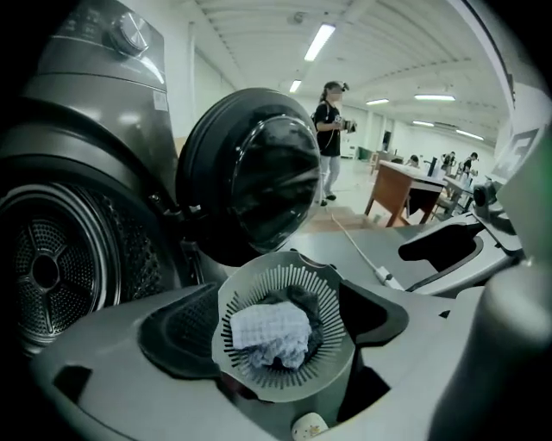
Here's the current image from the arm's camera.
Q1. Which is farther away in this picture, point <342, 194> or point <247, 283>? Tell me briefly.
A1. point <342, 194>

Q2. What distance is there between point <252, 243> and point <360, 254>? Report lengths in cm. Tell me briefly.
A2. 71.5 centimeters or so.

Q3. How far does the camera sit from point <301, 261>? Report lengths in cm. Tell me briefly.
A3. About 38.8 centimeters from the camera.

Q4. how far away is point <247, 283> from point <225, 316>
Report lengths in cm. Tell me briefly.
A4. My estimate is 11.7 centimeters.

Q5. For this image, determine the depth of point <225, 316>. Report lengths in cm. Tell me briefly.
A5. 28.8 centimeters, roughly.

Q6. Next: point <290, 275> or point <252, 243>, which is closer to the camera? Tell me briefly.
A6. Point <252, 243> sits closer.

